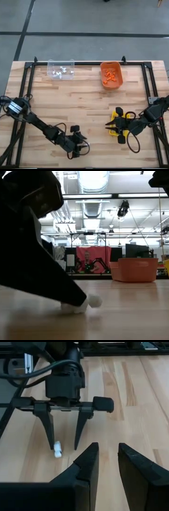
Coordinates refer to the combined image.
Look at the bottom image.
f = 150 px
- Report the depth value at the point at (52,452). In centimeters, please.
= 30.8
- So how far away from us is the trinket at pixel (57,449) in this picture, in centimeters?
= 29.8
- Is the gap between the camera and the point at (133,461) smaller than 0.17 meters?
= yes
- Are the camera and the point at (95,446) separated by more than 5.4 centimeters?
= yes
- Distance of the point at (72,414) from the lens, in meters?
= 0.377
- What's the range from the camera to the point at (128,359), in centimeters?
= 54.4
